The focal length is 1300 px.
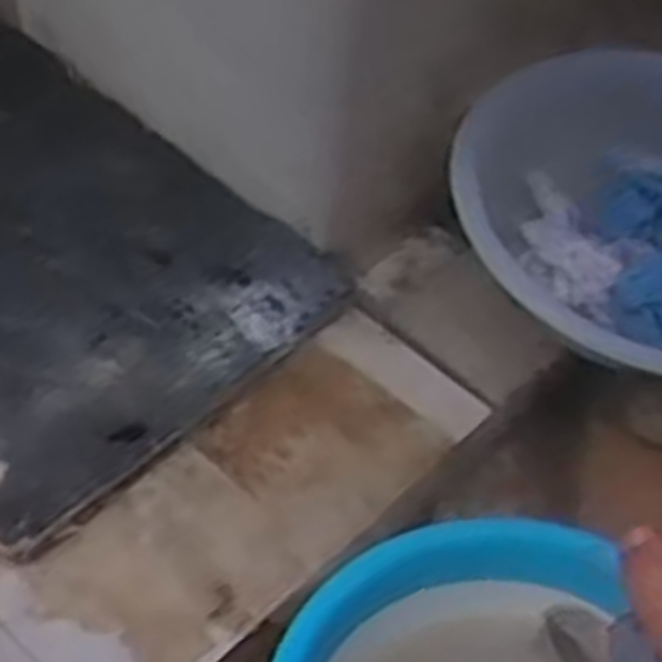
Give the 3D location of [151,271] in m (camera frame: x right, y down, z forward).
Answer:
(-0.139, -0.046, 1.005)

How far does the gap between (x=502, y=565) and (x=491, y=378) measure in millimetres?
189

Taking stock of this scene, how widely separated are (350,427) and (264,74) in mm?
265

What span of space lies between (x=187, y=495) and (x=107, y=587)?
87mm

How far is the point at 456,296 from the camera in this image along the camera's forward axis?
3.401ft

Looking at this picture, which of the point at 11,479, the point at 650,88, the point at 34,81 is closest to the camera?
the point at 11,479

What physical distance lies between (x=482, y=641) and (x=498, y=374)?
220 mm

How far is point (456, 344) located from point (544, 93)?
0.658 ft

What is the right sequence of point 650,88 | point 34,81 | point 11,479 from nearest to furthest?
1. point 11,479
2. point 650,88
3. point 34,81

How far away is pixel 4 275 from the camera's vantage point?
976mm

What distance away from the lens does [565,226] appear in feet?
3.318

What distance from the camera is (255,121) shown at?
100.2cm

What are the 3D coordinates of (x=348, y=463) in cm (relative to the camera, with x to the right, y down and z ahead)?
(1.3, 9.6, 93.4)

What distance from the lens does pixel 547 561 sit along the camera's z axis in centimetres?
87.2

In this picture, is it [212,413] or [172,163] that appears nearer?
[212,413]

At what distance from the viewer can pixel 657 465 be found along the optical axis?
100.7 centimetres

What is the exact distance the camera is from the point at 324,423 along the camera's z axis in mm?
945

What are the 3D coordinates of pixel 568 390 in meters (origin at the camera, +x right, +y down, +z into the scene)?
(0.178, 0.045, 0.985)

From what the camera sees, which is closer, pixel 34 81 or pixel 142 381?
pixel 142 381

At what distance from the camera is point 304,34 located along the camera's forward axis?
3.020 ft

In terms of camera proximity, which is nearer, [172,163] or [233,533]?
[233,533]

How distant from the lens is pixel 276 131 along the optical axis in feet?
3.283

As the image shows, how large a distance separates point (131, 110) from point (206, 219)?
0.401ft
